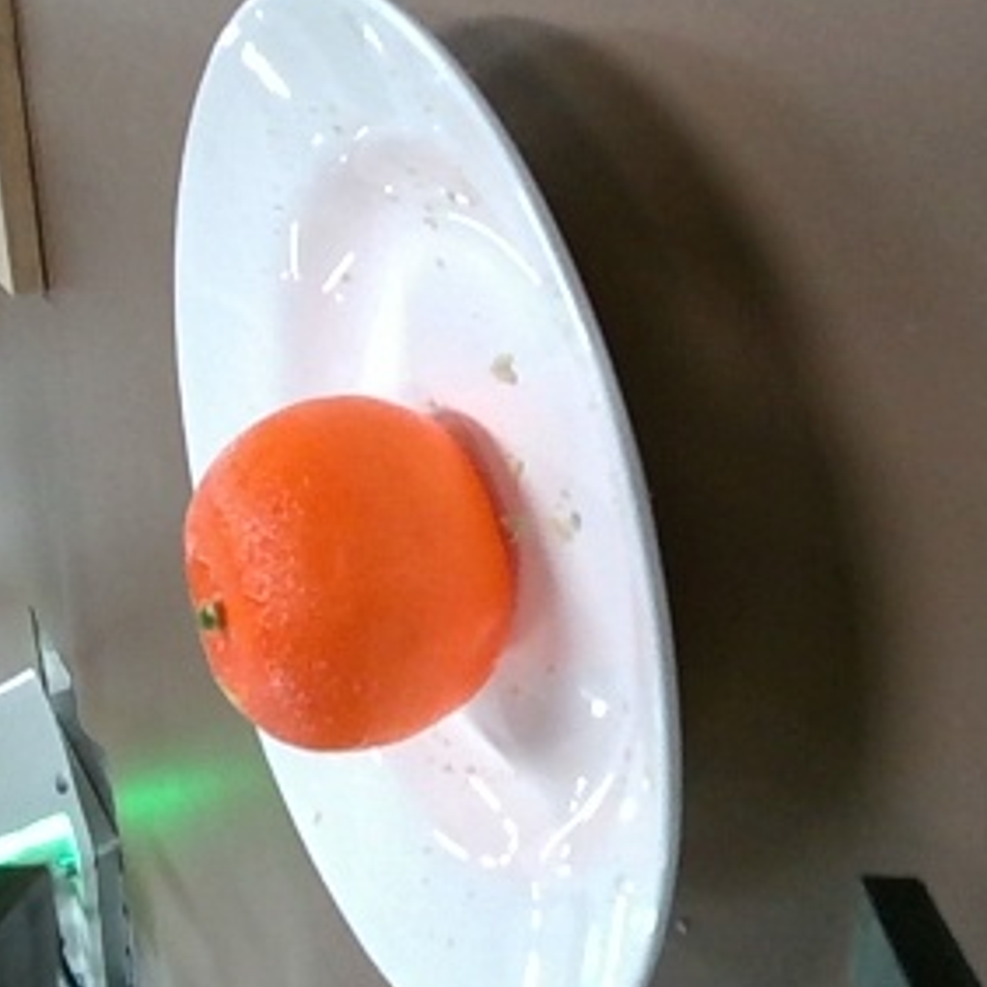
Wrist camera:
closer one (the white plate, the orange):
The orange.
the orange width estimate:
6.6 cm.
